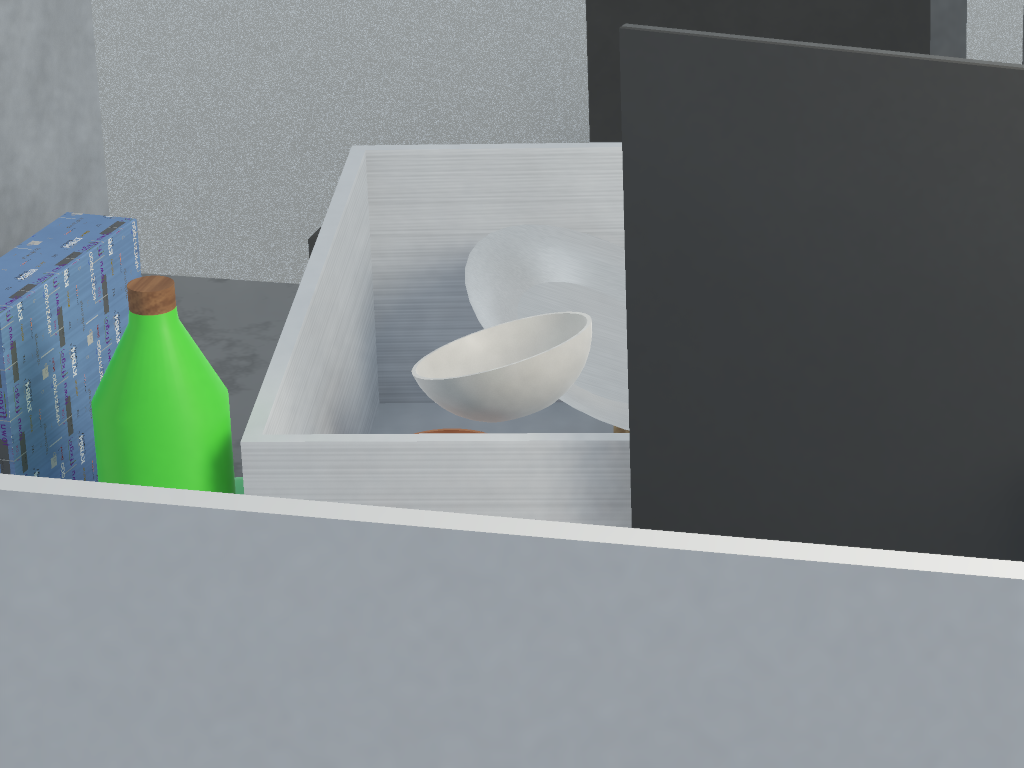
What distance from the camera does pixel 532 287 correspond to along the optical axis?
2.588 metres

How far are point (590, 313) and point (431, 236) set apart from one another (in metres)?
0.171

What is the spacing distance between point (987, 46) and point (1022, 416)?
14.896ft

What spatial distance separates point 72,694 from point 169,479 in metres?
0.325

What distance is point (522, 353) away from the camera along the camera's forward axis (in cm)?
247.1

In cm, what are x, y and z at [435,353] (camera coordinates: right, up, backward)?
(-5.6, 2.2, -245.5)

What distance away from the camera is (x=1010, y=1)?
6677 millimetres

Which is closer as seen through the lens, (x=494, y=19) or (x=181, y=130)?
(x=181, y=130)

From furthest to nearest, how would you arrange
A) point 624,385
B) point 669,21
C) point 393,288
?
1. point 669,21
2. point 393,288
3. point 624,385

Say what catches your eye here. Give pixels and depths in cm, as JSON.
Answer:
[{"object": "bowl", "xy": [513, 383], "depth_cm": 235.6}]

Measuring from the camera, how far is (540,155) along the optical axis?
2.663 m

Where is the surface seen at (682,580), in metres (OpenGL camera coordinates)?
(0.086, -0.099, -1.708)

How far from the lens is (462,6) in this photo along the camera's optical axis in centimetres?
678.8

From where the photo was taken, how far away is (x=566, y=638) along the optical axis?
173.9 centimetres

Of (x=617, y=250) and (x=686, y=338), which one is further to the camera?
(x=617, y=250)

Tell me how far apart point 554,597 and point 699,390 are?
336mm

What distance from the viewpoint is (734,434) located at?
203.8 cm

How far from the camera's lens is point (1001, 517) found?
6.479 feet
